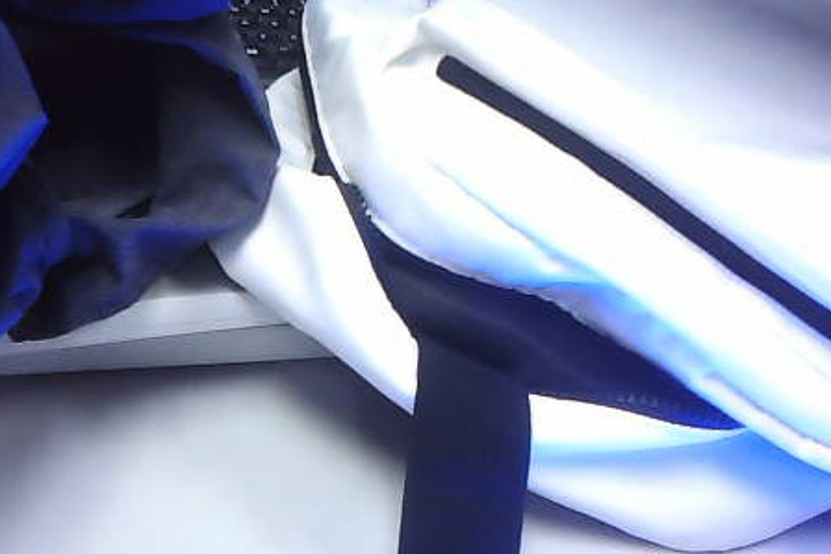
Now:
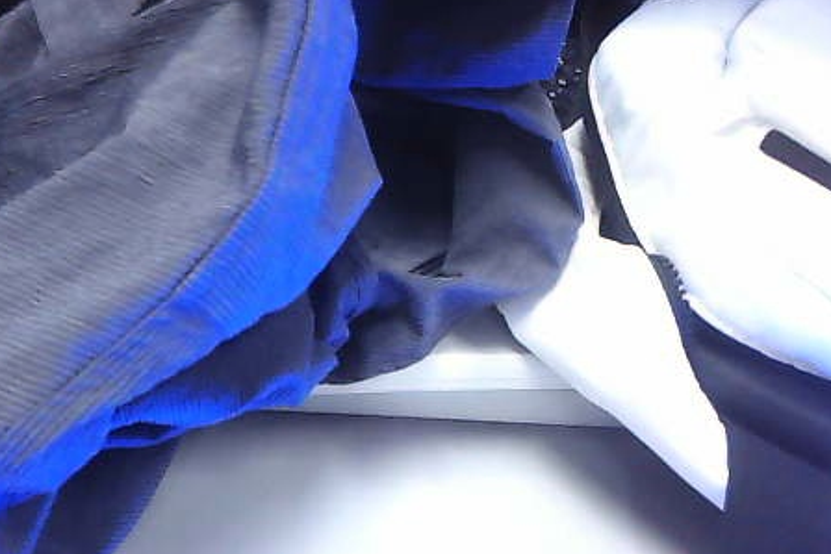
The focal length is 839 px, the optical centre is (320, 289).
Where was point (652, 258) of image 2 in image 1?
[342, 186]
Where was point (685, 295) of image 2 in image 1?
[372, 219]
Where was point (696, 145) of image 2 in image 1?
[381, 73]
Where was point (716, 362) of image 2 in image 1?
[407, 280]
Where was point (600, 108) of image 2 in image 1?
[308, 44]
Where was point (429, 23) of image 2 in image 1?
out of view
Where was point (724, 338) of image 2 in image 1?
[410, 257]
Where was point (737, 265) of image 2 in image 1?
[415, 186]
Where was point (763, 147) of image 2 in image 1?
[439, 73]
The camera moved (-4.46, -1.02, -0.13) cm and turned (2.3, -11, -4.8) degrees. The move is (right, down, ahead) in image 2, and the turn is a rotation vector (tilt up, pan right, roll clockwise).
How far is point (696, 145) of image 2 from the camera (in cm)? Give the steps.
In image 1: (381, 73)
Lens distortion: small
Without the rotation = (381, 73) rotated by (-2.3, 11, 4.8) degrees = (563, 115)
Parallax in x = 563 − 696 = -133 px
Pixels from centre = 563 − 320 = 243 px
Depth = (focal length × move right − pixels from centre × move ahead) ÷ parallax = (839 × (-4.46) − 243 × (-0.13)) ÷ (-133) = (-3741.94 − (-31.59)) ÷ (-133) = -3710.35 ÷ (-133) = 27.9 cm
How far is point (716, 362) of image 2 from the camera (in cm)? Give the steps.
In image 1: (407, 280)
Lens distortion: small
Without the rotation = (407, 280) rotated by (-2.3, 11, 4.8) degrees = (574, 329)
Parallax in x = 574 − 716 = -142 px
Pixels from centre = 574 − 320 = 254 px
Depth = (focal length × move right − pixels from centre × move ahead) ÷ parallax = (839 × (-4.46) − 254 × (-0.13)) ÷ (-142) = (-3741.94 − (-33.02)) ÷ (-142) = -3708.92 ÷ (-142) = 26.1 cm
